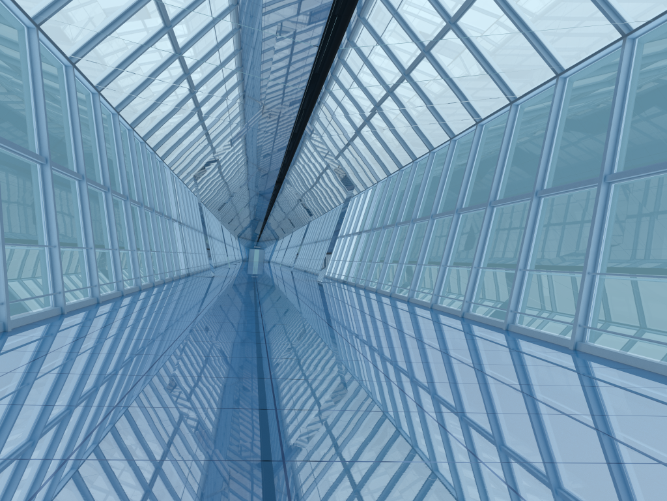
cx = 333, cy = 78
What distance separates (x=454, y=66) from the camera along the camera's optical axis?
883 centimetres

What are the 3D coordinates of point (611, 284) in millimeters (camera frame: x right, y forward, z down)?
(18017, 35767, 13363)

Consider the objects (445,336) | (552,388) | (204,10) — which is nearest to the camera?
(552,388)

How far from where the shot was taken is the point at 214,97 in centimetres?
1094

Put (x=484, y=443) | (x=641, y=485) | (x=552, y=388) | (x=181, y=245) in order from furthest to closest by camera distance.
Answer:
(x=181, y=245), (x=552, y=388), (x=484, y=443), (x=641, y=485)

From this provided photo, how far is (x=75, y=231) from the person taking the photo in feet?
75.2

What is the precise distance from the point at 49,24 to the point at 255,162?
906cm

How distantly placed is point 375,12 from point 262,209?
28.3 meters

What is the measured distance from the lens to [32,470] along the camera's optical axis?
7.97 feet

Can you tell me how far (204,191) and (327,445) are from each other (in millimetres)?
29460

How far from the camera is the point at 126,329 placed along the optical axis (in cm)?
684

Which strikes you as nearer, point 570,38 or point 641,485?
point 641,485

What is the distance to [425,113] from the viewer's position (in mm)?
12037

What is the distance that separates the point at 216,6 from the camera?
676cm

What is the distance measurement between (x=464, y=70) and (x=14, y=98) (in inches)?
1177

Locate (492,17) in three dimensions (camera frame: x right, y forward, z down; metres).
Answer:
(1.99, 6.91, -0.76)

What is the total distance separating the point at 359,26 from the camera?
654 cm

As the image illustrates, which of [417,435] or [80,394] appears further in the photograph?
[80,394]

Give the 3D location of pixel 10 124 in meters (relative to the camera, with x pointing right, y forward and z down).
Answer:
(-17.44, 29.81, 2.48)

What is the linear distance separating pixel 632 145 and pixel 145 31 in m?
42.2

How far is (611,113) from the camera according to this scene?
26.8 ft

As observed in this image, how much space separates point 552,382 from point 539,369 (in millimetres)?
653

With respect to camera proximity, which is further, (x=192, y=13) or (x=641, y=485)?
(x=192, y=13)
